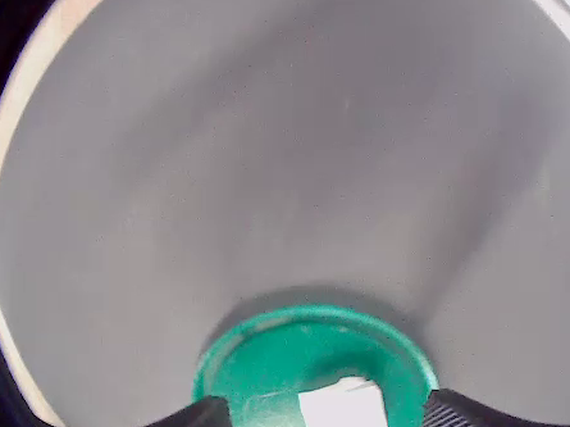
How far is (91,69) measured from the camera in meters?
0.116

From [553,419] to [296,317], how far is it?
0.155m

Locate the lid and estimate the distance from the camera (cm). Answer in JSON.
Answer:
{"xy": [296, 345], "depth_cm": 10.6}

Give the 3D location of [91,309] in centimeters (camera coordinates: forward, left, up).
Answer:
(10.9, 7.9, -3.6)

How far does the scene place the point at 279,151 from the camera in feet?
0.363

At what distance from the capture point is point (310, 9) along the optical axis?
0.112 meters

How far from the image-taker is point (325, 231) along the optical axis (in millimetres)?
109

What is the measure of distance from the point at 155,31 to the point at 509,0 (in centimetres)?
16.8

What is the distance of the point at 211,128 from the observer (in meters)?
0.111

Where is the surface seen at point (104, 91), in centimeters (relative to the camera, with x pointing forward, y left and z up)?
(11.5, 7.9, 5.0)

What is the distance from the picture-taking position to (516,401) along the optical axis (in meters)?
0.102

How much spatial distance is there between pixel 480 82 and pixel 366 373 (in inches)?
4.39

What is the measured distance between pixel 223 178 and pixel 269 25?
0.192 feet

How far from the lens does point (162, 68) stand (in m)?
0.114

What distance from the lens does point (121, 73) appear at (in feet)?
0.376

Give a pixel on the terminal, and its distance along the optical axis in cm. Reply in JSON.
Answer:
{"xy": [341, 422], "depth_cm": 10.3}
